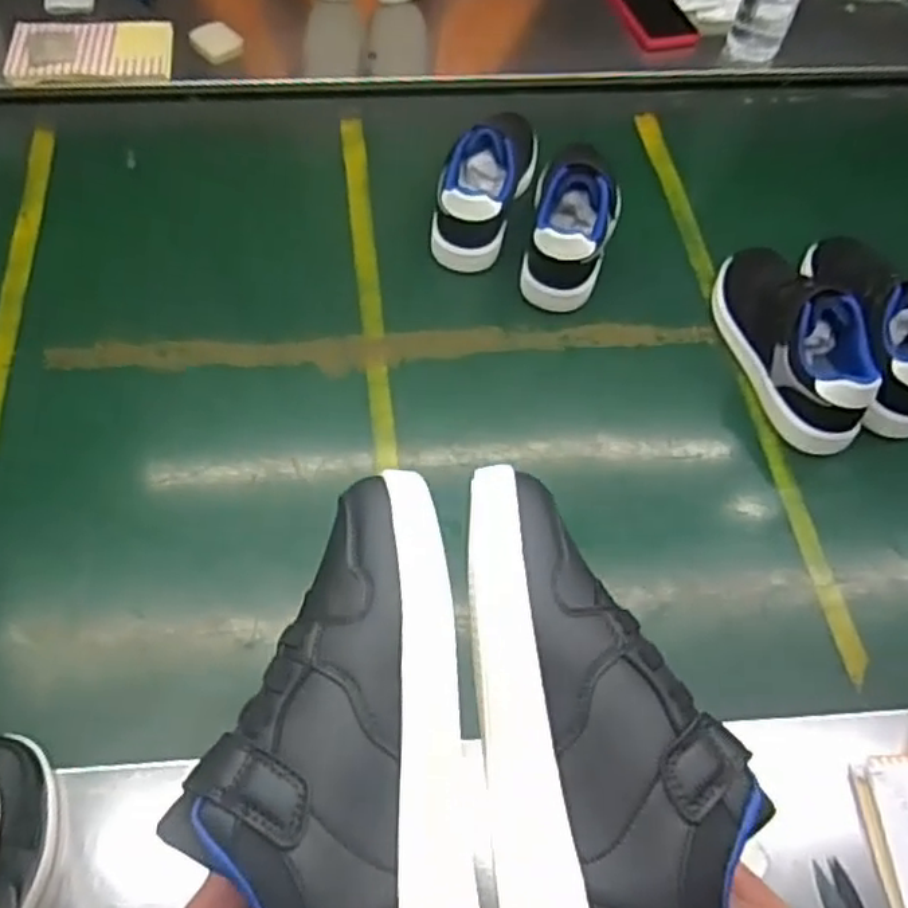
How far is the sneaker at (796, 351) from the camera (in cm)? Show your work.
Edges: (739, 250), (849, 446)
Real size across the line of sight ≈ 20.5 cm
Size in the image = √((849 − 739)² + (446 − 250)²) = 225 px
Focal length ≈ 850 px
Distance from the camera = focal length × real size ÷ size in the image = 850 × 20.5 ÷ 225 = 77.4 cm
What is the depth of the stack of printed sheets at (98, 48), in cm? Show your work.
Edges: (6, 54), (173, 51)
Real size across the line of sight ≈ 19.6 cm
Size in the image = √((173 − 6)² + (54 − 51)²) = 167 px
Distance from the camera = focal length × real size ÷ size in the image = 850 × 19.6 ÷ 167 = 99.8 cm
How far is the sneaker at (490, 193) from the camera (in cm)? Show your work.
Edges: (515, 113), (444, 267)
Real size across the line of sight ≈ 17.7 cm
Size in the image = √((515 − 444)² + (267 − 113)²) = 170 px
Distance from the camera = focal length × real size ÷ size in the image = 850 × 17.7 ÷ 170 = 88.5 cm
